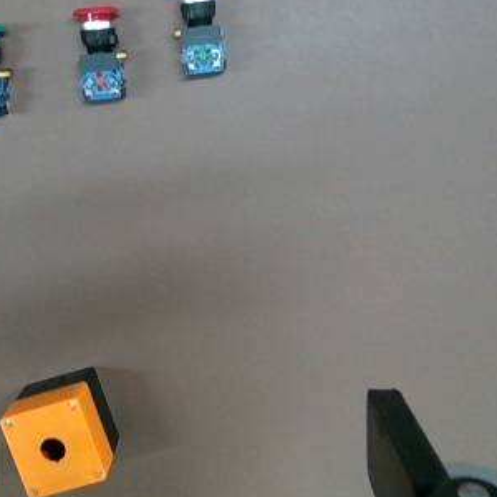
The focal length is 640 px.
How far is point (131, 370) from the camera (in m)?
0.597
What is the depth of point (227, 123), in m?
0.564
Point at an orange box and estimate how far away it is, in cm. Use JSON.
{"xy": [63, 434], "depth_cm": 54.0}
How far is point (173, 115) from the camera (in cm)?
56.5
